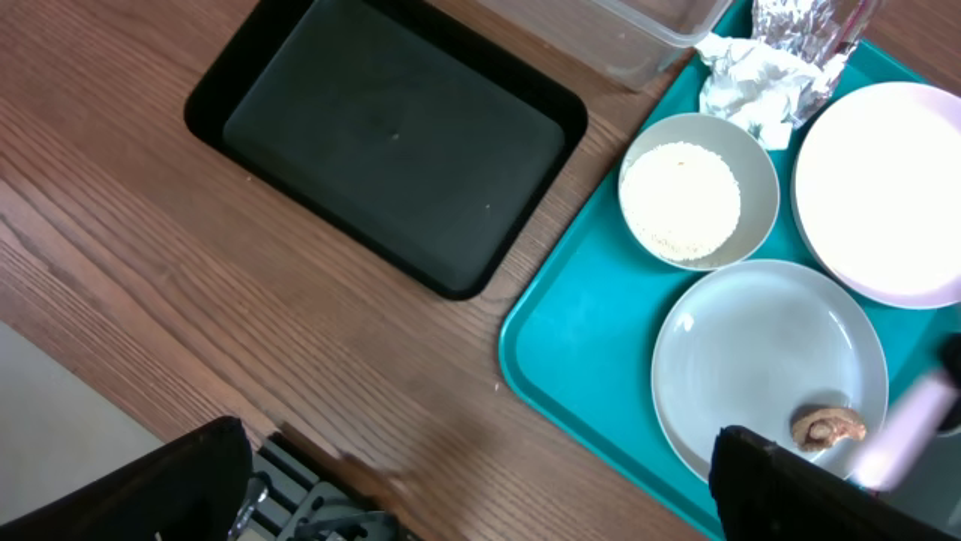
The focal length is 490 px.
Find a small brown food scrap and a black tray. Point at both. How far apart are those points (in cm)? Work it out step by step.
Small brown food scrap: pixel (829, 426), depth ≈ 37.3 cm
Black tray: pixel (368, 105), depth ≈ 41.0 cm
Gap across the image ≈ 44.6 cm
Depth gap = 41.0 - 37.3 = 3.7 cm
Total distance = √(gap across the image² + depth gap²) = √(44.6² + 3.7²) = 44.8 cm
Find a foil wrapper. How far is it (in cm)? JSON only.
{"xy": [775, 69], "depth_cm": 37.4}
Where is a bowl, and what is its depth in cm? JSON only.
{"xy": [695, 128], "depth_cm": 37.9}
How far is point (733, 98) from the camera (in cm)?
39.1
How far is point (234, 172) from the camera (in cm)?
40.5
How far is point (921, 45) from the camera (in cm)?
42.8
